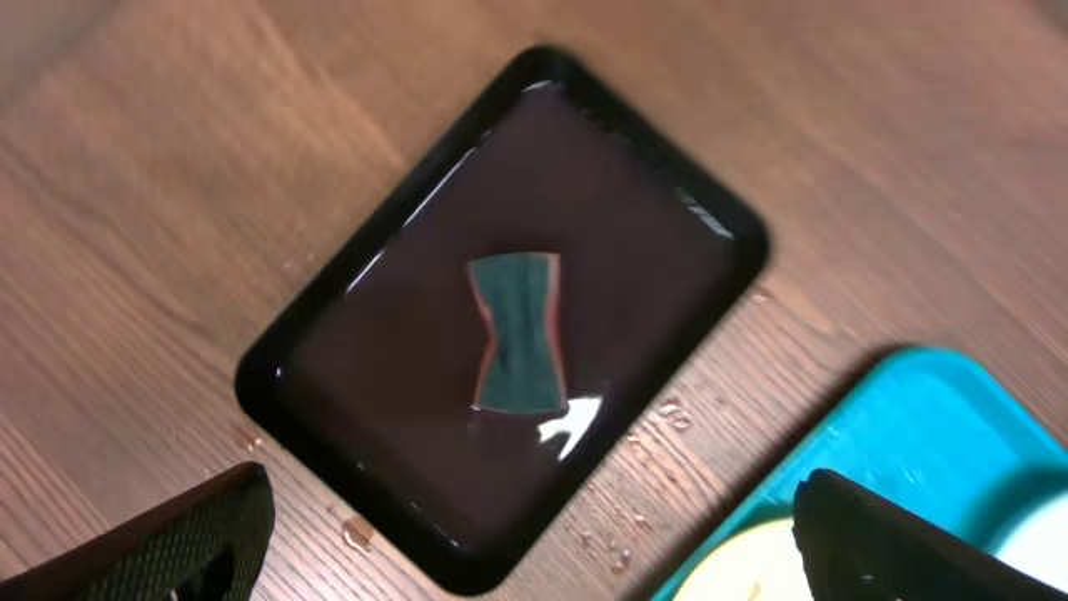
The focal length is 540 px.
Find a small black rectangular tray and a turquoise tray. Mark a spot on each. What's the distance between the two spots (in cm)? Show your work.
Small black rectangular tray: pixel (331, 441), depth ≈ 32.4 cm
Turquoise tray: pixel (928, 434), depth ≈ 33.8 cm
Gap across the image ≈ 37.0 cm
Depth gap = 33.8 - 32.4 = 1.4 cm
Distance = √(gap across the image² + depth gap²) = √(37.0² + 1.4²) = 37.0 cm
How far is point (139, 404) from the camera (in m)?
0.331
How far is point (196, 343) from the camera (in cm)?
33.3
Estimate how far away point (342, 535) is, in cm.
32.8
